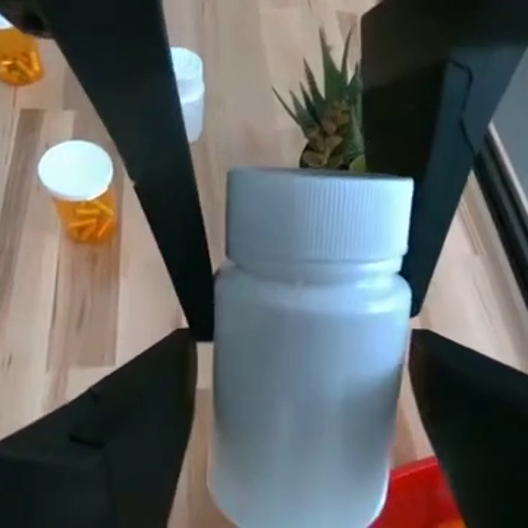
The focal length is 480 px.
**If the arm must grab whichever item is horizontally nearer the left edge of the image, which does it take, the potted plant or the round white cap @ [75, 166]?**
The round white cap

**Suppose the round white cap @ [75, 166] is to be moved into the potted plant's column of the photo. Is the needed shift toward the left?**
No

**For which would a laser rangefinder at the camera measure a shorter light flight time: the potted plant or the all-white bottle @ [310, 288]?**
The all-white bottle

